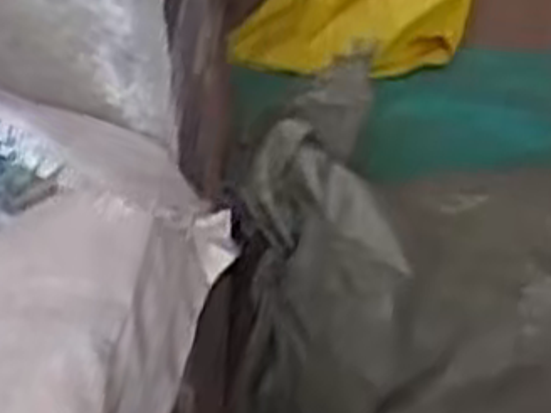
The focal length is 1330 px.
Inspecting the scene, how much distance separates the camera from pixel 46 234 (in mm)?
607

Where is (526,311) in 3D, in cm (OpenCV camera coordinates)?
(24.7, 10.3, 130.2)

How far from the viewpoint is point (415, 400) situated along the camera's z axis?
4.160 feet

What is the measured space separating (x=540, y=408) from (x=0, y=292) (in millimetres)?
835

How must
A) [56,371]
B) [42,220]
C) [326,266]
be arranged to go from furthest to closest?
[326,266] > [42,220] > [56,371]

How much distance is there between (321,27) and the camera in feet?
6.259

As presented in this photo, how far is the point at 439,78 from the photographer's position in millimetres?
1817

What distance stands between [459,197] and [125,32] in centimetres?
81.3

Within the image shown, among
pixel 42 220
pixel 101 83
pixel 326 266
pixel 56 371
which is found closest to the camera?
pixel 56 371

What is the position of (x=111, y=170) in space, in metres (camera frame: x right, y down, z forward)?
(-0.080, -0.018, 0.648)

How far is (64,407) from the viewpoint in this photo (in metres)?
0.525

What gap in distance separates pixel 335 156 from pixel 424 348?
0.669 ft

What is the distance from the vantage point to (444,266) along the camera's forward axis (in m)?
1.297

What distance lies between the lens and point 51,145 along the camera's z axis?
2.089ft

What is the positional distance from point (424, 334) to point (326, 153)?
0.198m

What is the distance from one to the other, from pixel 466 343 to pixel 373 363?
98 mm

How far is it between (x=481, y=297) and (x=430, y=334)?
6.7 cm

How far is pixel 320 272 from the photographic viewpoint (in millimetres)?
1222

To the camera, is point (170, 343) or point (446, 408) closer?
point (170, 343)

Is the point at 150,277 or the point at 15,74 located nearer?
the point at 150,277

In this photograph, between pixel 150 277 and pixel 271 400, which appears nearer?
pixel 150 277

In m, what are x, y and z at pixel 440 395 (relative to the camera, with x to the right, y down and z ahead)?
(0.159, 0.181, 1.272)

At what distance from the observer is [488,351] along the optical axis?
4.229 feet
